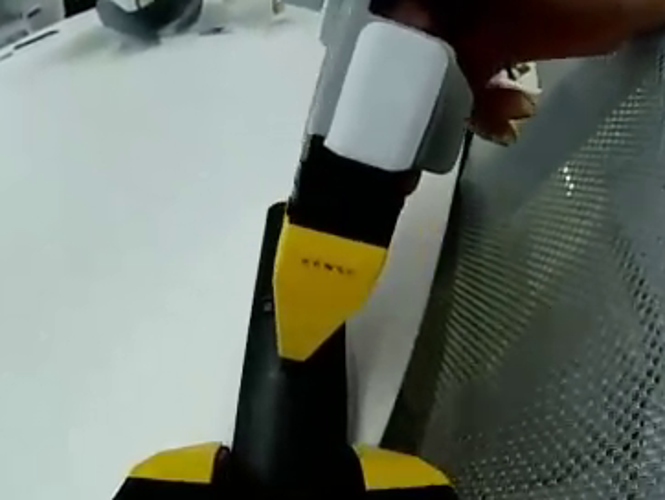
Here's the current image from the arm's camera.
Operator: Camera-to-surface at (30, 421) range, in inches? Format: JSON
Robot: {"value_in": 4.6}
Operator: How much more distant than the surface at (419, 475) is the surface at (100, 454), in inches? Format: JSON
Robot: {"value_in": 1.2}
Operator: Along the viewing direction, how far away is the surface at (425, 72), in inches? Format: JSON
Robot: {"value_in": 2.6}
Operator: I'd like the distance from the camera to the surface at (383, 6). (in inches) Format: JSON
Robot: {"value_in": 2.6}
Operator: What depth would a depth sensor at the camera report for the surface at (498, 120), in inches? Format: JSON
Robot: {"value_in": 4.8}
Operator: Tell me the distance from the camera to the surface at (146, 96). (in inches) Format: JSON
Robot: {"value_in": 13.1}
